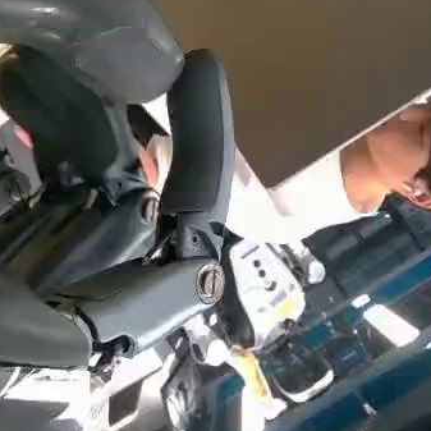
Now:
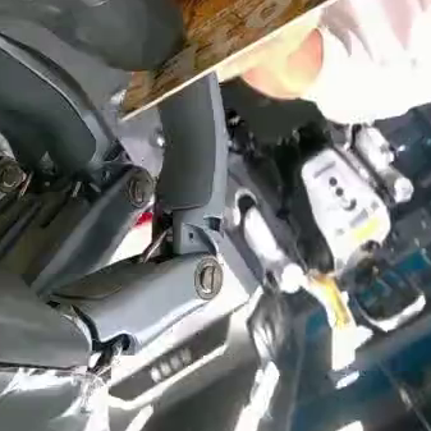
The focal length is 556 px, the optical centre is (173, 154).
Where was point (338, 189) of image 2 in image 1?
[261, 271]
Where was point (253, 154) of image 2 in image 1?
hidden
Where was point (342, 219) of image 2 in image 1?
[263, 298]
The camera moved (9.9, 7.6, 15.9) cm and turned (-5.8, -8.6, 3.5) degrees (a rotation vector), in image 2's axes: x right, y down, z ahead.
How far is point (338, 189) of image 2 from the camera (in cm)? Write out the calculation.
In image 1: (261, 271)
Lens distortion: small
Without the rotation = (261, 271) rotated by (5.8, 8.6, -3.5) degrees = (353, 208)
Parallax in y = 208 - 189 = 19 px
Pixels from centre = 208 - 154 = 54 px
Depth = (focal length * move down - pixels from centre * move ahead) / parallax = (556 * 7.6 - 54 * 15.9) / 19 = (4225.6 - 858.6) / 19 = 3367 / 19 = 177.2 cm
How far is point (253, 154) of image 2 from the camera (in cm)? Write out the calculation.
In image 1: hidden, so can't triangulate
Depth by eye ~ 189.6 cm
